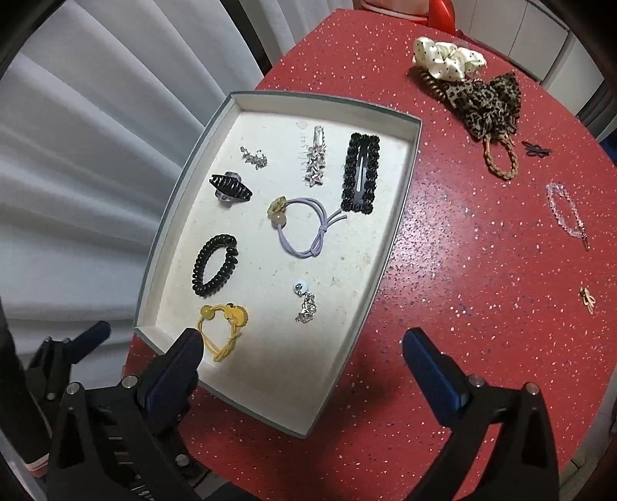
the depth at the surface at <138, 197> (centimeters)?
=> 35.2 cm
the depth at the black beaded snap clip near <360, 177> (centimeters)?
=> 19.1 cm
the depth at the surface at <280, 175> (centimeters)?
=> 21.3 cm
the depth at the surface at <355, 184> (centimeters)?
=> 19.1 cm
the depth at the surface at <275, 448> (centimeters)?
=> 18.6 cm
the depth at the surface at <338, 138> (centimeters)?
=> 20.5 cm
